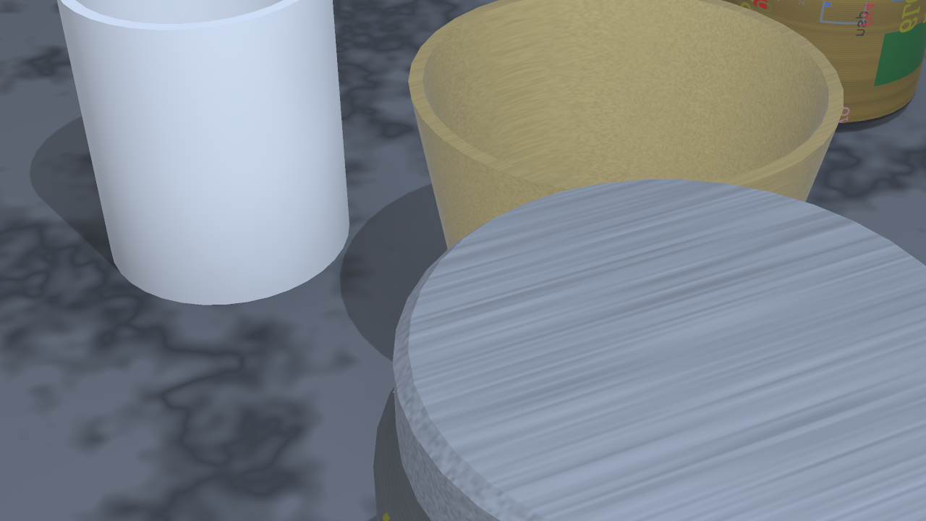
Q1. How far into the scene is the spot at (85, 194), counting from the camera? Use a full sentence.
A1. Along the camera's viewing axis, the spot at (85, 194) is 14.6 inches out.

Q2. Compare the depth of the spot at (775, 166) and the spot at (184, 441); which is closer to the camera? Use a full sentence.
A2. Of the spot at (775, 166) and the spot at (184, 441), the one in front from the camera's view is the spot at (775, 166).

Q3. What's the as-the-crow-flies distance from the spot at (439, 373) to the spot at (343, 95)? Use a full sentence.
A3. The spot at (439, 373) and the spot at (343, 95) are 10.8 inches apart.

